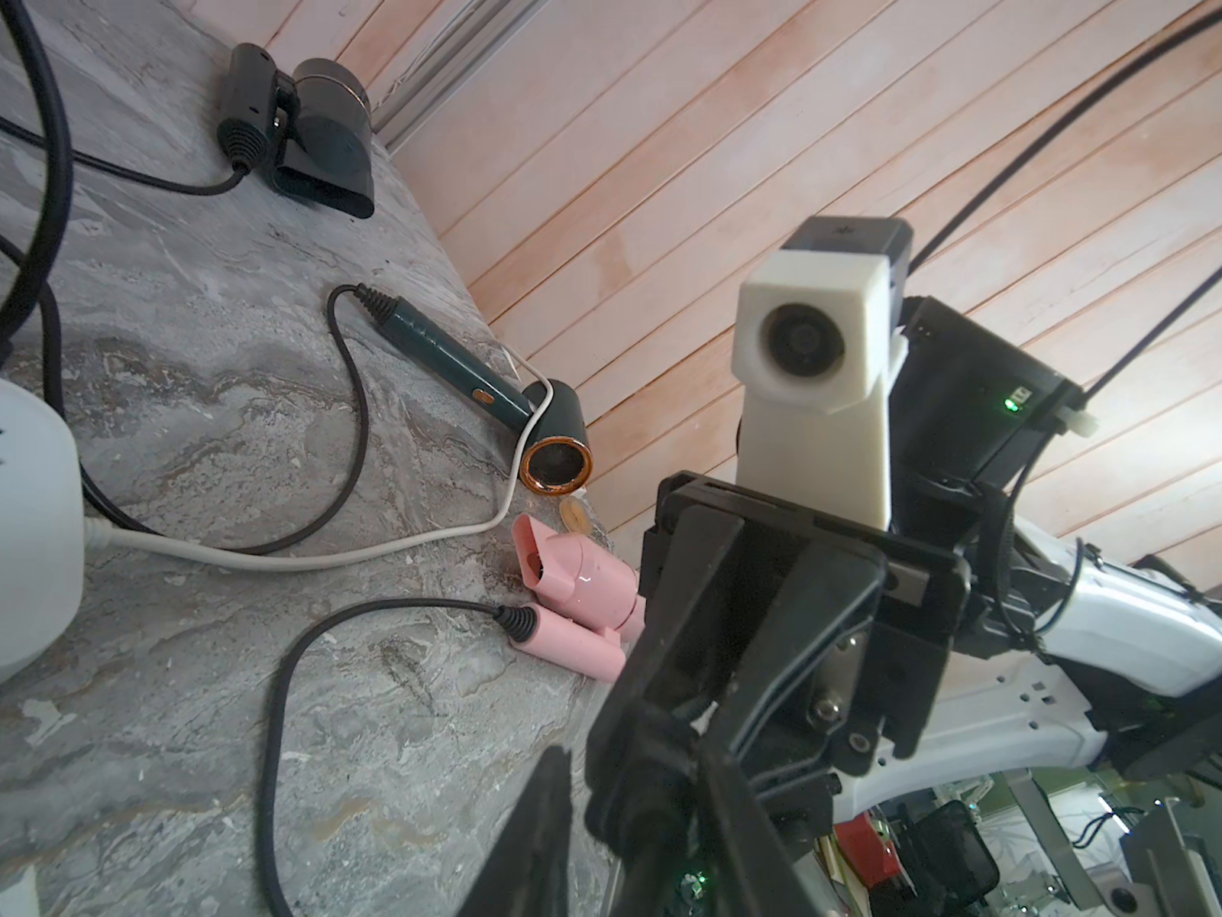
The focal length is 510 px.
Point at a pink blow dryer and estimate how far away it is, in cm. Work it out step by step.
Pixel: (573, 632)
Edge pixels: (546, 659), (591, 541)
Size in pixels = sqrt((591 - 546)**2 + (659 - 541)**2) = 126 px
True size ~ 9.6 cm
Distance from the camera = focal length * true size / size in pixels = 510 * 9.6 / 126 = 38.9 cm
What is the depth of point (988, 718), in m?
0.38
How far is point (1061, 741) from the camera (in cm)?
36.3
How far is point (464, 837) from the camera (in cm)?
27.3
